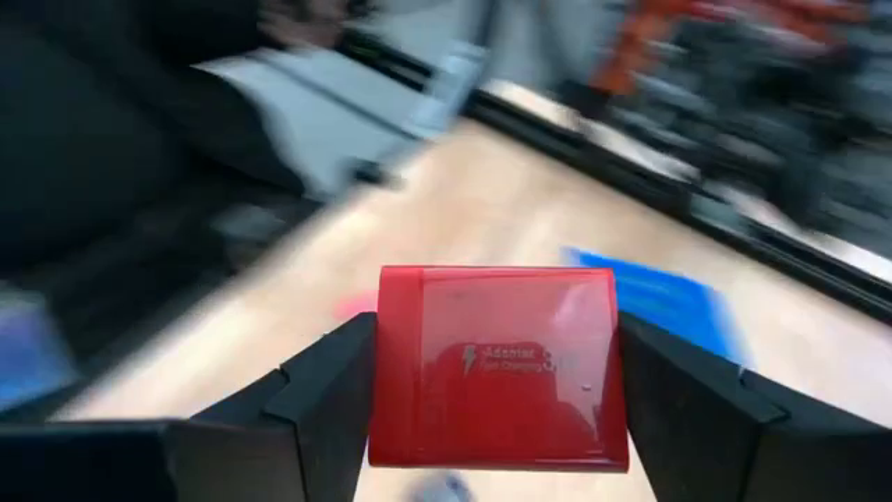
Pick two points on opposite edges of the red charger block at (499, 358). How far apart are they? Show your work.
Physical size ≈ 4.2 cm
Opposite edges: (498, 468), (501, 266)
Size in the image = √((501 − 498)² + (468 − 266)²) = 202 px
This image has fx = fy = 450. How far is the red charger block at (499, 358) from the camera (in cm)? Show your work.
Depth = focal length × physical size ÷ size in the image = 450 × 4.2 ÷ 202 = 9.4 cm
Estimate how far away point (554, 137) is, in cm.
71.1
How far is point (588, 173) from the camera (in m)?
0.69
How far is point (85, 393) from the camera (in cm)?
32.4
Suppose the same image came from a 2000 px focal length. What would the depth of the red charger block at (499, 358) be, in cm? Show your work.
Depth = focal length × physical size ÷ size in the image = 2000 × 4.2 ÷ 202 = 41.6 cm
